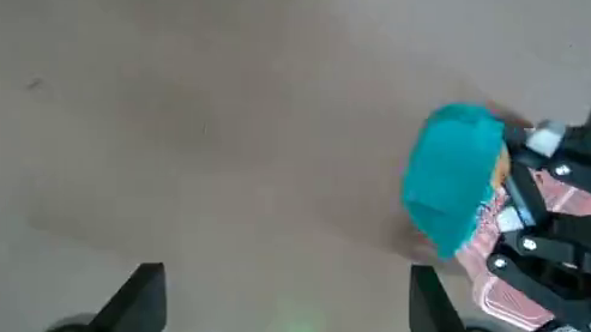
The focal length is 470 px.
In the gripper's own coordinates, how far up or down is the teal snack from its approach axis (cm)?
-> Up by 1.4cm.
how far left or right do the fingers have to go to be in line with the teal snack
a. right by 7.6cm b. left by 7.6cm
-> a
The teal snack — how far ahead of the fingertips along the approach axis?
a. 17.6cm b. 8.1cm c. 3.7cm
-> b
